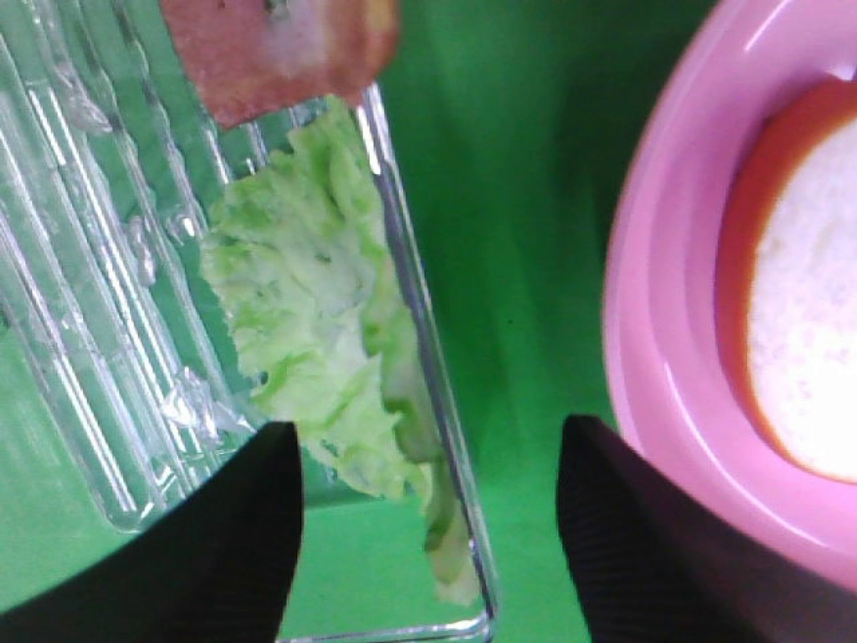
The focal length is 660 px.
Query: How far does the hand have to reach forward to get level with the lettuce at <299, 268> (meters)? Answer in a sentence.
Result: In the gripper's forward direction, the gap from the tips to the lettuce at <299, 268> measures 0.063 meters.
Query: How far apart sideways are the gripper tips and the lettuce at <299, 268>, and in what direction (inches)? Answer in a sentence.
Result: The lateral offset of the lettuce at <299, 268> from the gripper fingertips is 1.3 inches left.
